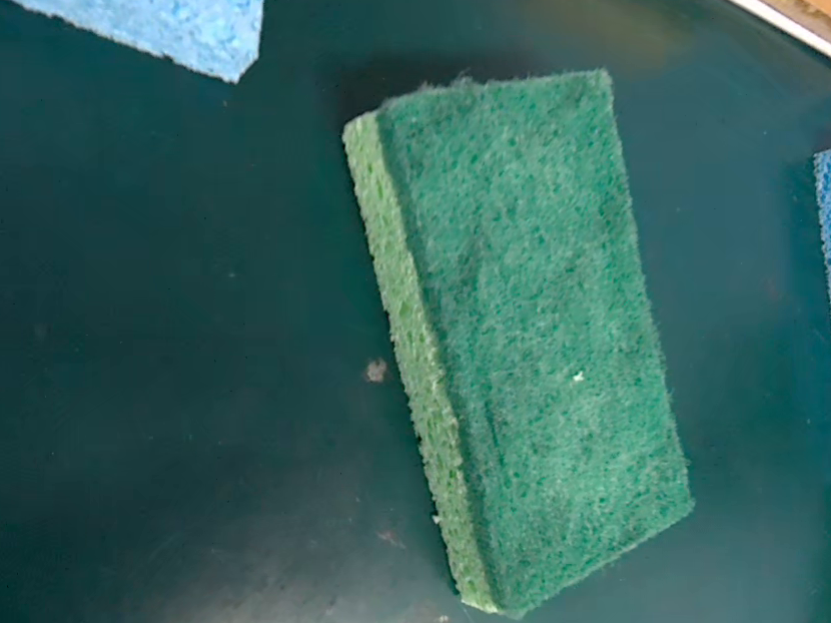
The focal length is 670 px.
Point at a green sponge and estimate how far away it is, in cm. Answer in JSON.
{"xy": [490, 174], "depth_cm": 15.3}
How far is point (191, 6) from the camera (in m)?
0.13
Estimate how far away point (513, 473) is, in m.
0.16
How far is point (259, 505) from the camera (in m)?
0.15
